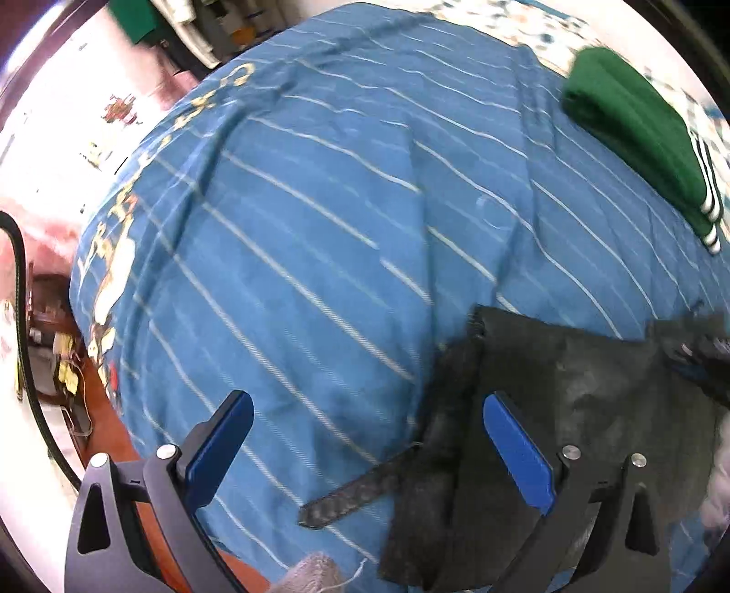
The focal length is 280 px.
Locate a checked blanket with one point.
not in the image
Find the blue striped bedspread and give the pixel.
<319, 219>
Point to the black leather jacket.
<580, 392>
Does the photo show a black strap? True or false?
true
